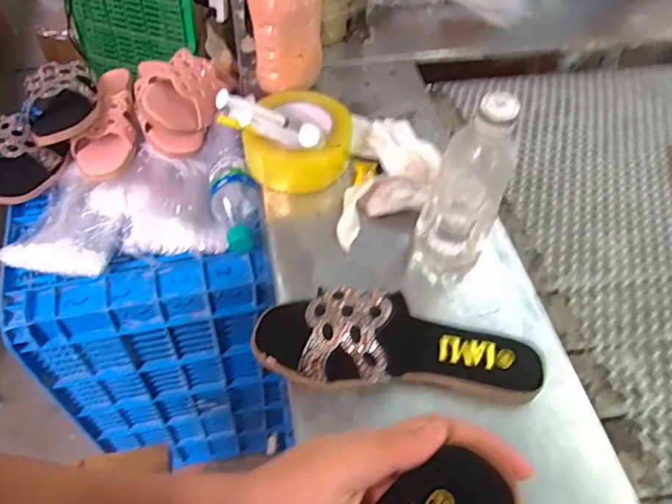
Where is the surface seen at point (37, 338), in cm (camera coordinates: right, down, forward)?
(-36.1, 10.4, 60.4)

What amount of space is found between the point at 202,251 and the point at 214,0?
1002 mm

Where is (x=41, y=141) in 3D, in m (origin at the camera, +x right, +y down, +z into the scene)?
(-0.376, -0.142, 0.640)

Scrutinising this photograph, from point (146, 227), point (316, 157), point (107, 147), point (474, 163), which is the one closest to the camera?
point (474, 163)

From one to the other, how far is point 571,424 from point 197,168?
540 mm

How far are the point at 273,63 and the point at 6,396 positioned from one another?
1.07 m

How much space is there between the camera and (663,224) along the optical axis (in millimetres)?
629

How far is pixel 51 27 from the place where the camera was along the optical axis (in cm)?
173.5

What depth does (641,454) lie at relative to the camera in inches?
18.10

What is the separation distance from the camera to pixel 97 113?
68.0 centimetres

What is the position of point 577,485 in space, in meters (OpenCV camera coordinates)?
(0.180, 0.175, 0.408)

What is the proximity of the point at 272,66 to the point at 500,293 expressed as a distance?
377 mm

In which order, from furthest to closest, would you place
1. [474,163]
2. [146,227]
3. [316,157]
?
[146,227] → [316,157] → [474,163]

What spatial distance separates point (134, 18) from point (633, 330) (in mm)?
1460

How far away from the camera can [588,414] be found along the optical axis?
1.502 feet

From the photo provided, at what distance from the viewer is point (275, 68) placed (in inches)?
25.14

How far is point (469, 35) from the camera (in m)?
0.87

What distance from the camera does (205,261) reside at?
642 mm

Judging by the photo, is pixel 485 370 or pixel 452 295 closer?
pixel 485 370

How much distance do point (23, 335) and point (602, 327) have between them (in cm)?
63.3

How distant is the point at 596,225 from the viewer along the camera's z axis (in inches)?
24.54

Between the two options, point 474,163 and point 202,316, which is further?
point 202,316
